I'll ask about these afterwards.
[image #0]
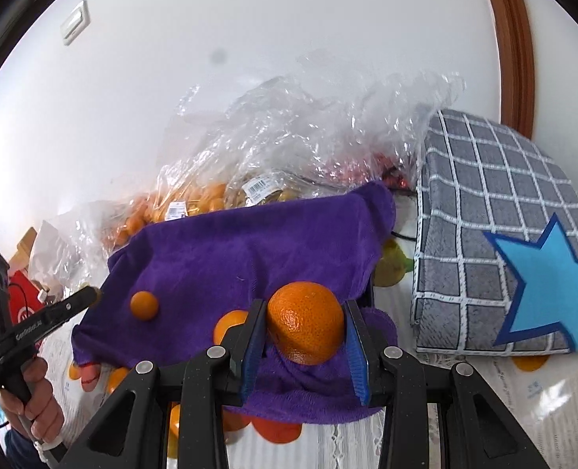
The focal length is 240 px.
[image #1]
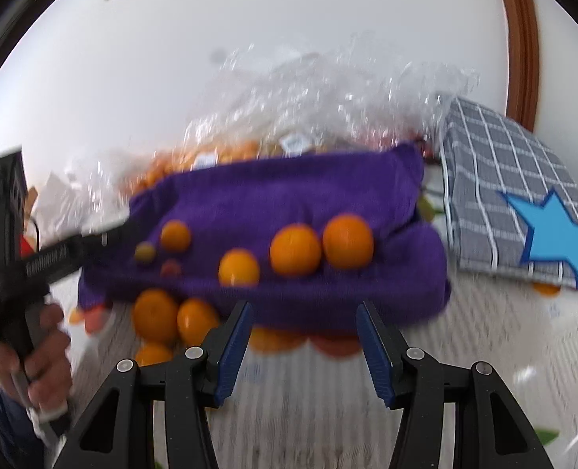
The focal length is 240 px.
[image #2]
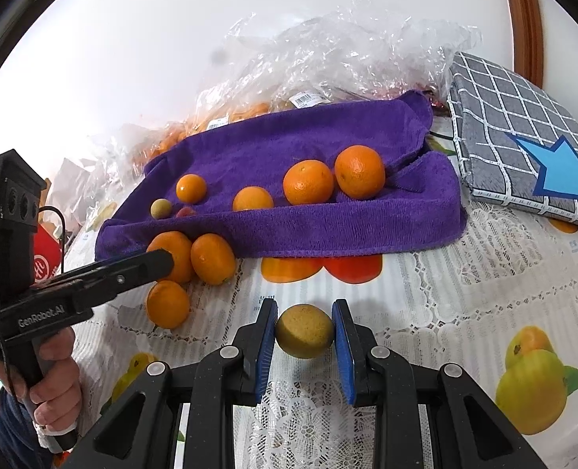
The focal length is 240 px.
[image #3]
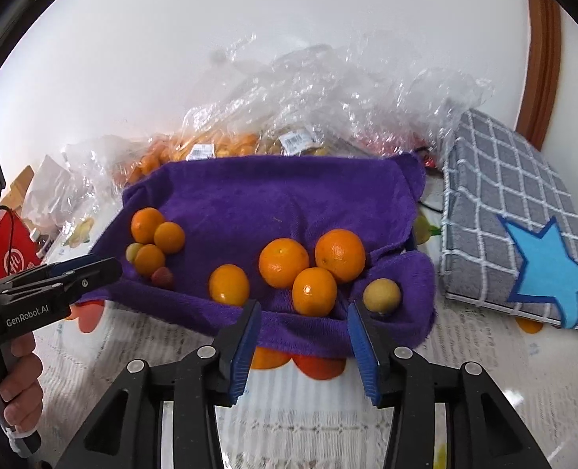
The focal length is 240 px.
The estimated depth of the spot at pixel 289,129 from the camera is 329 millimetres.
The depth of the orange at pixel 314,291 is 159 millimetres.
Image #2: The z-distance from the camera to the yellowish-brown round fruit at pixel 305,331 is 99 millimetres.
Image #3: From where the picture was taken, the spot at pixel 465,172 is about 211 millimetres away.
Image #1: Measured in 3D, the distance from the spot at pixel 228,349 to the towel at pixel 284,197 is 222 millimetres.
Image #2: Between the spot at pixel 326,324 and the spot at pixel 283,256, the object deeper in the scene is the spot at pixel 283,256.
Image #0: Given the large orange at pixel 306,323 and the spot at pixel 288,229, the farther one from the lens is the spot at pixel 288,229.
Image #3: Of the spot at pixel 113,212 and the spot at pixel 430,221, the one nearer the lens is the spot at pixel 430,221.
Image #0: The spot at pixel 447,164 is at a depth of 215 millimetres.
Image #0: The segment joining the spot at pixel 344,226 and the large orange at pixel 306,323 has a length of 159 millimetres.
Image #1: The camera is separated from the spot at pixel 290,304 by 141 millimetres.
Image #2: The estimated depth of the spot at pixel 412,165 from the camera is 168 millimetres.
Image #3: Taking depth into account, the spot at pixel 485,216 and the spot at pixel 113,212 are 517 millimetres apart.
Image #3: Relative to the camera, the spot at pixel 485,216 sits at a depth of 198 millimetres.
